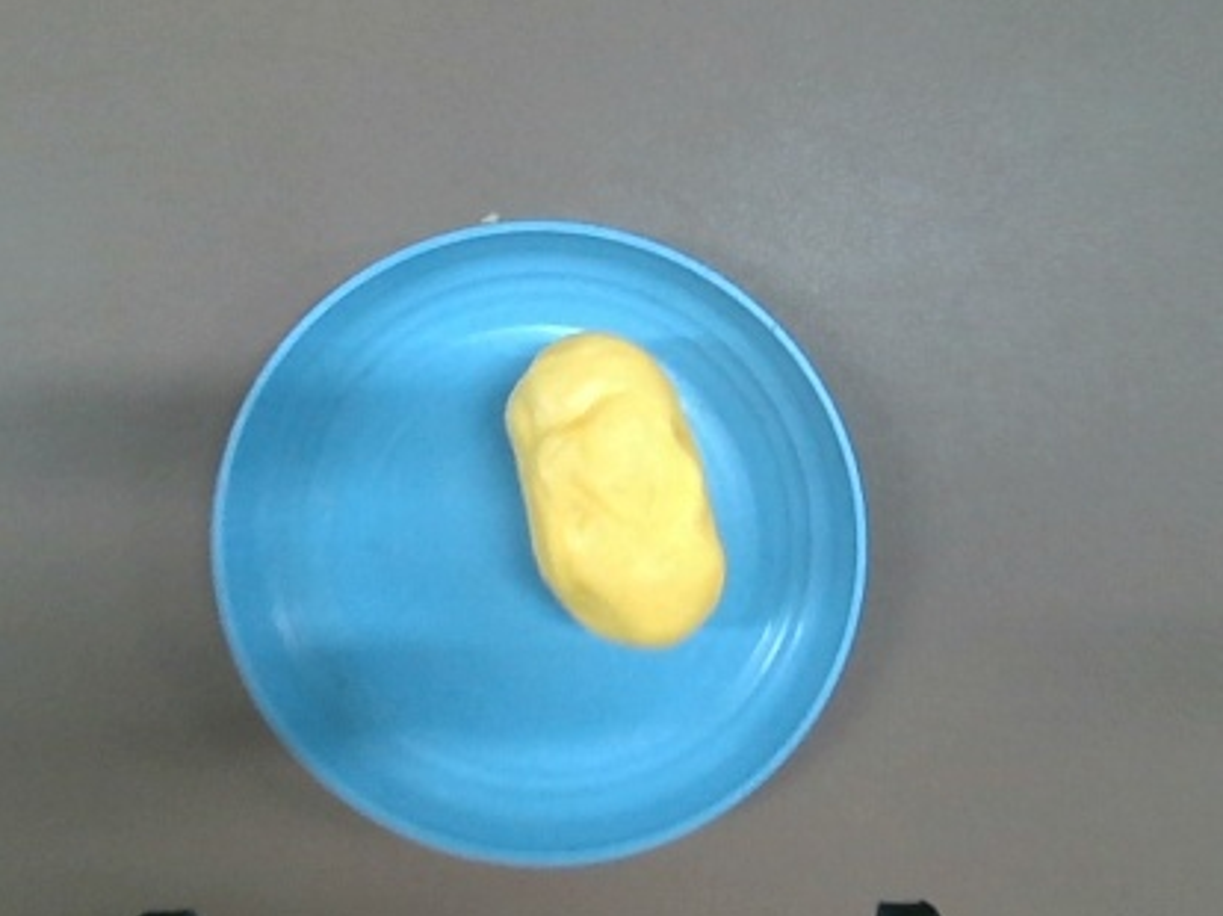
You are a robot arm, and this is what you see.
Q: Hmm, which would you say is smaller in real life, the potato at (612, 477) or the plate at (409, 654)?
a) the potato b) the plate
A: a) the potato
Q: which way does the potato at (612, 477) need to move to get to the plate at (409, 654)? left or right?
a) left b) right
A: a) left
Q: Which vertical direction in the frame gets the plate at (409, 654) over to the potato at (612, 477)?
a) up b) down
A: a) up
